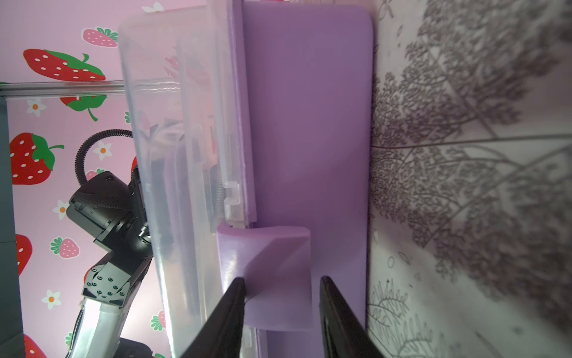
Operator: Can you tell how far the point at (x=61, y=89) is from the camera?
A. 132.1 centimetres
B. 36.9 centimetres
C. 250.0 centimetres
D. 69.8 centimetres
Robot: D.
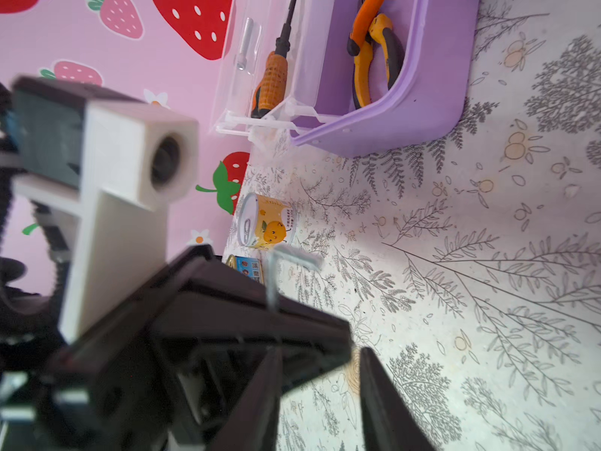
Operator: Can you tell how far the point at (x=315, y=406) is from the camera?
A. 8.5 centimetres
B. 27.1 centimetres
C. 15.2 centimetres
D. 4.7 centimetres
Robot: B.
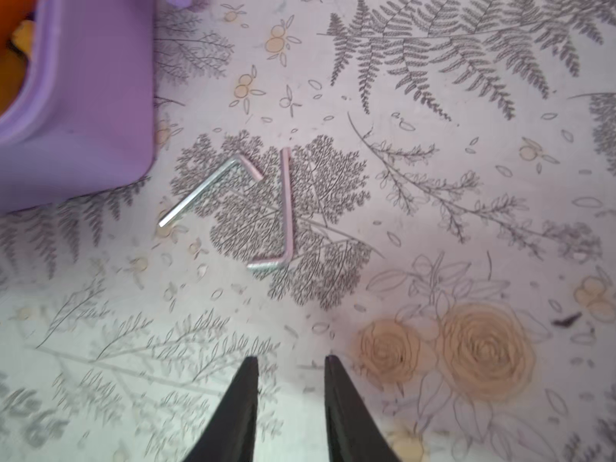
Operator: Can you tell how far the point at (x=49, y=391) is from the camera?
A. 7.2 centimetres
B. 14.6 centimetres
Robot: B.
